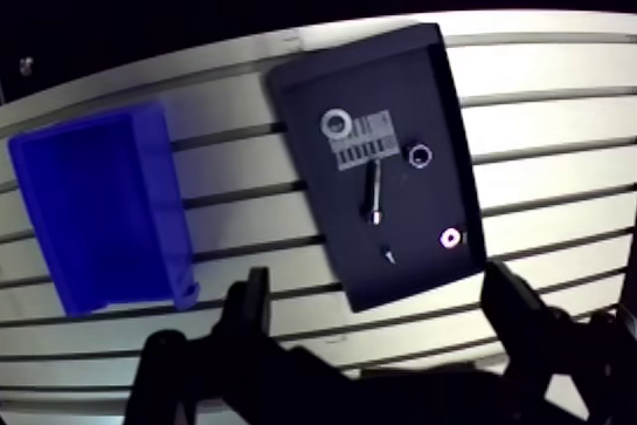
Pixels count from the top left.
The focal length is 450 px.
open gripper how much for the small washer @ (336, 120)?
A: 3.6 centimeters B: 2.4 centimeters
Answer: B
In the actual world, the small washer @ (336, 120) is how far from the black tray @ (385, 74)?
A: 1.4 centimeters B: 2.7 centimeters C: 5.1 centimeters D: 0.7 centimeters
Answer: C
